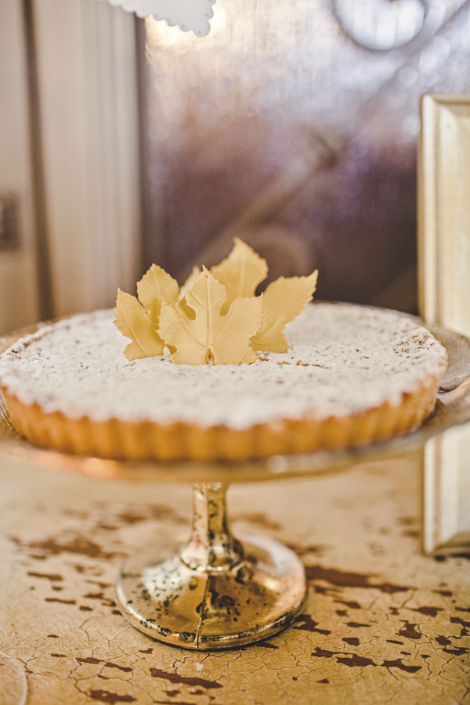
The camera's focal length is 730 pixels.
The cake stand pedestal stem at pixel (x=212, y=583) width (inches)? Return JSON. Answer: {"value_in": 4.7}
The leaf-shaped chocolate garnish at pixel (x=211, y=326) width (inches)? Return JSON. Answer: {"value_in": 2.2}
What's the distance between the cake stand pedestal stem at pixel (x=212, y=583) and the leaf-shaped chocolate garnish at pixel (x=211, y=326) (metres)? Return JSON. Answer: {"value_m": 0.169}
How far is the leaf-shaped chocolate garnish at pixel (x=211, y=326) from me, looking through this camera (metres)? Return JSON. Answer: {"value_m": 0.408}
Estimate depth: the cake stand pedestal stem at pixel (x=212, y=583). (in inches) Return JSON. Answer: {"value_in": 18.2}
